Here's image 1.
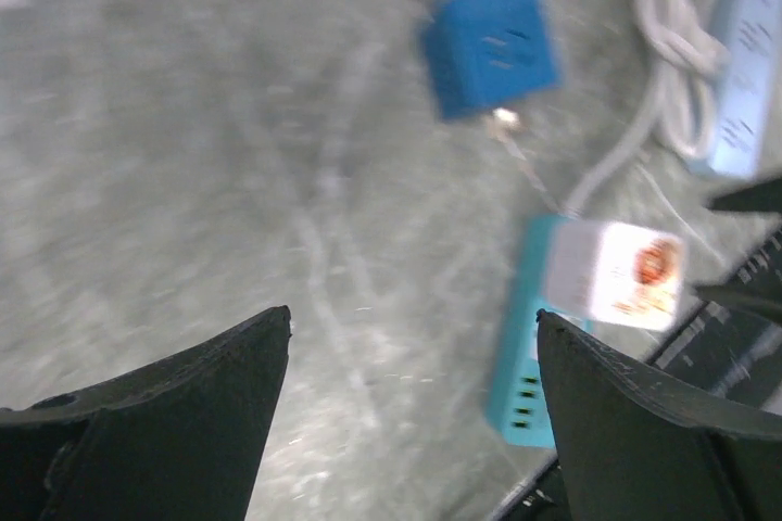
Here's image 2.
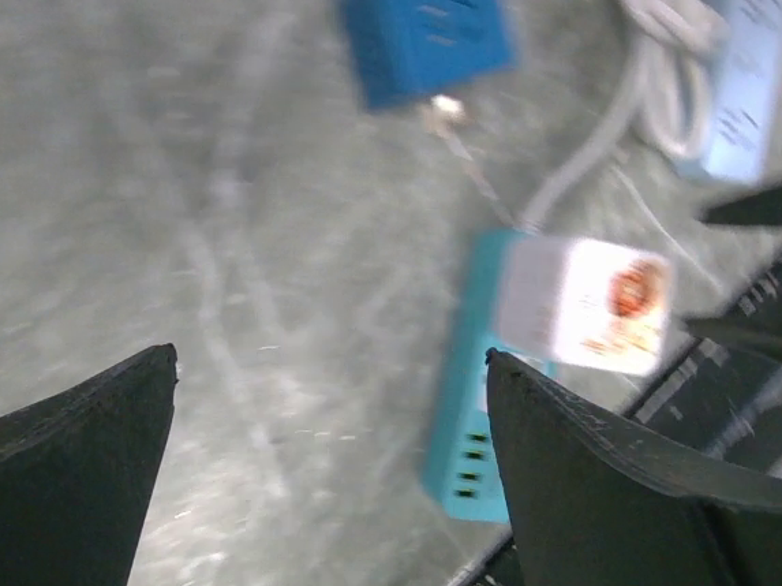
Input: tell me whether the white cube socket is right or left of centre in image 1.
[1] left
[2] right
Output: 2
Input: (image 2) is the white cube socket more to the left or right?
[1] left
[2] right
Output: 2
